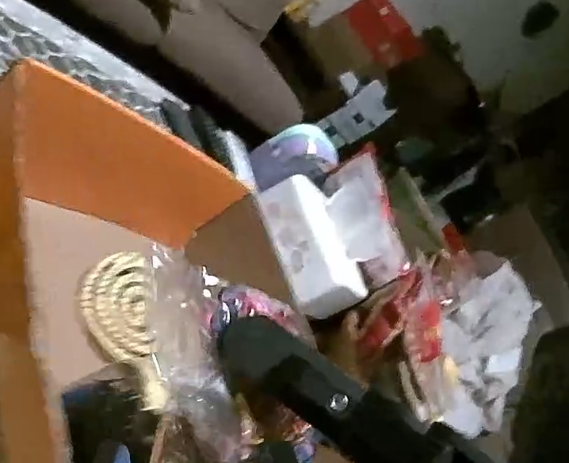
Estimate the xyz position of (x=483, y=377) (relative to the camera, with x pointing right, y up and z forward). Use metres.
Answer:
(0.691, -0.457, 1.520)

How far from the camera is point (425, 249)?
72.6cm

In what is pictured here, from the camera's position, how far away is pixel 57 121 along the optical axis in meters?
0.26

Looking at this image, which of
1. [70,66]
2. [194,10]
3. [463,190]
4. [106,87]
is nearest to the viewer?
[70,66]

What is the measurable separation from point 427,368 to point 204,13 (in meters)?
1.13

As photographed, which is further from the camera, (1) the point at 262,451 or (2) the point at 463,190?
(2) the point at 463,190

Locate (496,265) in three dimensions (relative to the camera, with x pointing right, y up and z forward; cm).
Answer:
(80.1, -9.3, 172.5)

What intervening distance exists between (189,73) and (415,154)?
2.05 meters

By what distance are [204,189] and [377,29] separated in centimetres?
208.9

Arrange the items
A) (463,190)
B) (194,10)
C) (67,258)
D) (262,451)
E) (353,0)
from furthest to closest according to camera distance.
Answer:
(463,190), (353,0), (194,10), (67,258), (262,451)

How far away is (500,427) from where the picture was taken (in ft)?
5.04

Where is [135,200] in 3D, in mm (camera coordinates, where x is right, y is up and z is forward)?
(-111, 25, 361)

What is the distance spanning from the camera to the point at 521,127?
359.0cm

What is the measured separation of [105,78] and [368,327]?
0.45m

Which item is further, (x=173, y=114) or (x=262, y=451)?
(x=173, y=114)

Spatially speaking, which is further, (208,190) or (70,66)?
(70,66)

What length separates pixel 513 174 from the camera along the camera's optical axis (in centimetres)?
350.5

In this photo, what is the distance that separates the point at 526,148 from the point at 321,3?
7.203 ft

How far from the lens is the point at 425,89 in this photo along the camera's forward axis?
7.782ft

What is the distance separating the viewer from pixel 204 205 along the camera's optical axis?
0.40 m

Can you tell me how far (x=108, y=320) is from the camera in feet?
0.97

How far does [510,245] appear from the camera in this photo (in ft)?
6.64

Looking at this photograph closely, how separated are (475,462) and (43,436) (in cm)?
12.9
